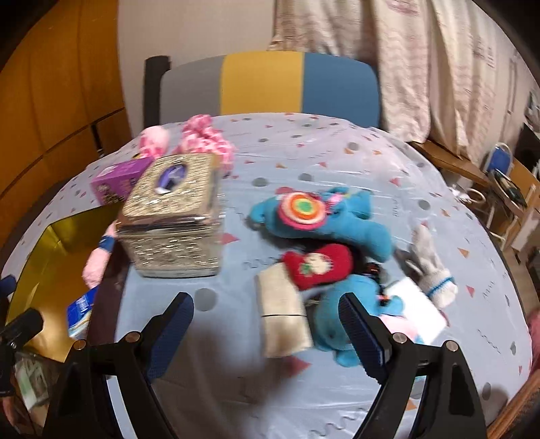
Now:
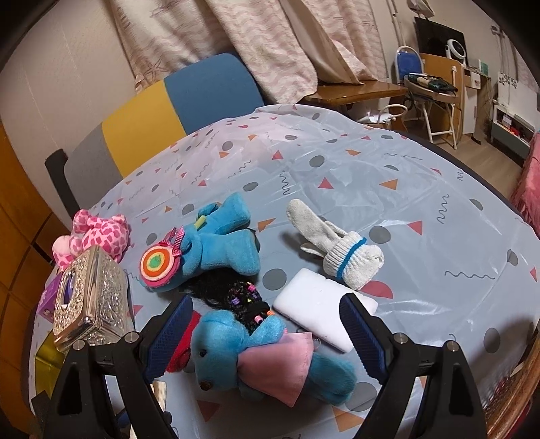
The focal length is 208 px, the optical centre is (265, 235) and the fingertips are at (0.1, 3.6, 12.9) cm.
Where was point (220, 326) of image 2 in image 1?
[371, 289]
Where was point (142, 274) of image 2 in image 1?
[283, 209]
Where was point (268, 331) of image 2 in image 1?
[393, 307]
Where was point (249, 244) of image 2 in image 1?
[390, 239]
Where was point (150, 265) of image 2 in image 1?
[298, 206]
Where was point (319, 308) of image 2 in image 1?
[417, 309]
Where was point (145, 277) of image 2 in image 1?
[287, 214]
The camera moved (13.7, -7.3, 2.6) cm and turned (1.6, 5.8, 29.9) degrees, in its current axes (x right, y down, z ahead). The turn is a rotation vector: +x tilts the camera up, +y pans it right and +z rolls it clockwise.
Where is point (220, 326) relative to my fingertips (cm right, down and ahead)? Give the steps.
Match in image 1: (371, 289)
Lens distortion: too large to triangulate
Depth: about 16.1 cm
Right of the camera: about -3.8 cm
Down from the camera: about 7.7 cm
From the fingertips = (right, down, depth) - fingertips = (-3.8, 7.7, 16.1) - (0.1, 3.6, 12.9) = (-3.9, 4.1, 3.2) cm
Between the fingers? no
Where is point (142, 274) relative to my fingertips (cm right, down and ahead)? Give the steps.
Match in image 1: (283, 209)
Lens distortion: too large to triangulate
Depth: about 22.6 cm
Right of the camera: about -15.6 cm
Down from the camera: about 4.8 cm
From the fingertips = (right, down, depth) - fingertips = (-15.6, 4.8, 22.6) - (0.1, 3.6, 12.9) = (-15.7, 1.2, 9.7) cm
Between the fingers? no
